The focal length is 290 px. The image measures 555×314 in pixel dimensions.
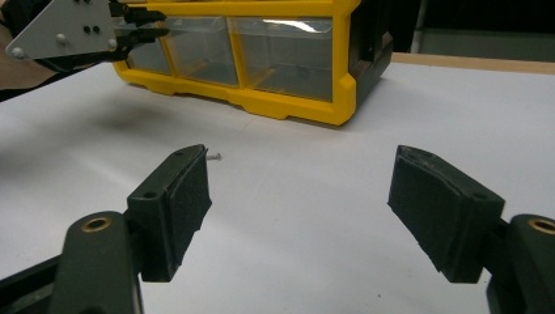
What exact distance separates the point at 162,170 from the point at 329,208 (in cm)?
15.3

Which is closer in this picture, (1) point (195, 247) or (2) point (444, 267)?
(2) point (444, 267)

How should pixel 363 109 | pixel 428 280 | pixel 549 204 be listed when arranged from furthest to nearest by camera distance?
pixel 363 109
pixel 549 204
pixel 428 280

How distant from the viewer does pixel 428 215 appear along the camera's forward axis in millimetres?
86

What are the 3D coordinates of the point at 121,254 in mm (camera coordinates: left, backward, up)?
(31, -56, -19)

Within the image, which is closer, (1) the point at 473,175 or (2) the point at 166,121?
(1) the point at 473,175

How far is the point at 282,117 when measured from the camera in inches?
12.50

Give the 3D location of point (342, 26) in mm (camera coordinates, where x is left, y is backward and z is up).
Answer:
(-53, -229, 105)

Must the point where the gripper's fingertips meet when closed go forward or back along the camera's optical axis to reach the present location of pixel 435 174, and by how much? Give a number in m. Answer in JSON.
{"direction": "back", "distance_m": 0.031}

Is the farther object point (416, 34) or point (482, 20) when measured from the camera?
point (416, 34)

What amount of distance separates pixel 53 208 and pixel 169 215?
0.248 meters

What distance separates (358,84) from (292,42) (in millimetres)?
75

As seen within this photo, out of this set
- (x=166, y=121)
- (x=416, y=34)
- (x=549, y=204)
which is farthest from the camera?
(x=416, y=34)

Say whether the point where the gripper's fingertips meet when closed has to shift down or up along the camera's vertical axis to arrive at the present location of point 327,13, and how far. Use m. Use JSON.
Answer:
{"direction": "up", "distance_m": 0.122}

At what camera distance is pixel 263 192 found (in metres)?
0.234

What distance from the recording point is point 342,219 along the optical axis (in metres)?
0.204

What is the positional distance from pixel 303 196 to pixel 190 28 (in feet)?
0.759

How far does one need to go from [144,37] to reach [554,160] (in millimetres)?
412

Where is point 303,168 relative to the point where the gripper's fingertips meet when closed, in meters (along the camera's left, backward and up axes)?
(-0.014, -0.140, -0.004)

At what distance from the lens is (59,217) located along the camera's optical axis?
239 mm

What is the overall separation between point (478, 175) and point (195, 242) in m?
0.220

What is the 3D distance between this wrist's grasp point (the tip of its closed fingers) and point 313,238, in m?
0.096

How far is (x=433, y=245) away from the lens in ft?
0.276

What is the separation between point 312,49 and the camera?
0.872 ft

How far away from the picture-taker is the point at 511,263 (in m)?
0.064

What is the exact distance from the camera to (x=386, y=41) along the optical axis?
0.328 metres

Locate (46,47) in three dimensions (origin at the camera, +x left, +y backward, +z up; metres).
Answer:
(0.174, -0.213, 0.082)
